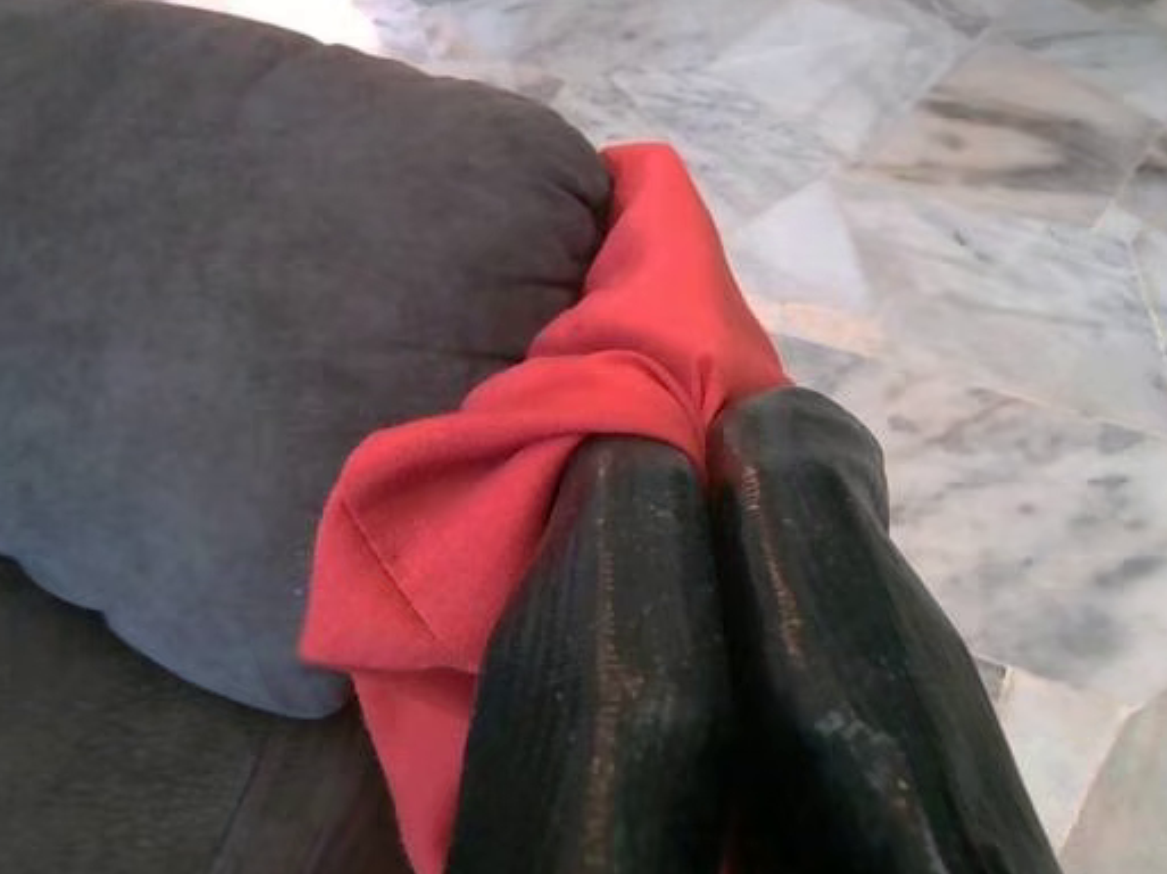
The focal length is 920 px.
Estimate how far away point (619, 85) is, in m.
1.449
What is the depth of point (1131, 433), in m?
0.975
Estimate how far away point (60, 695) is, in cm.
35.5
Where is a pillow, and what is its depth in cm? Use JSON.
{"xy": [201, 249], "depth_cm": 34.1}
